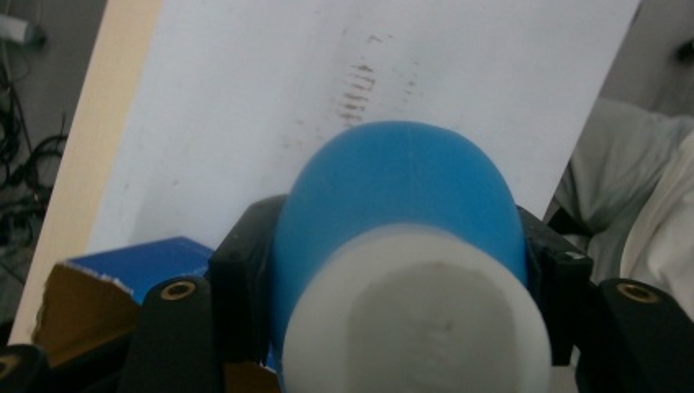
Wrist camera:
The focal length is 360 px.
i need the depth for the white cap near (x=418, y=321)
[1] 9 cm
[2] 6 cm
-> [2]
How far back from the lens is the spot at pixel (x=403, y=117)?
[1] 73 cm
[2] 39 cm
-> [2]
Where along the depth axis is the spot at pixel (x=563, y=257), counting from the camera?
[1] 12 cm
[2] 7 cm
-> [2]
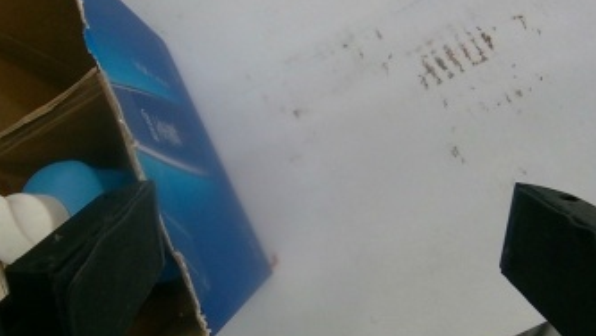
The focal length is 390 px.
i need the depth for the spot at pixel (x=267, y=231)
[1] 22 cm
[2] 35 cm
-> [2]
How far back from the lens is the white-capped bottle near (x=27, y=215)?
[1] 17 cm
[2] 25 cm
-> [1]
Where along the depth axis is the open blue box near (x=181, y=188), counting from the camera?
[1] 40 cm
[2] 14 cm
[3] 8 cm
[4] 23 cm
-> [4]
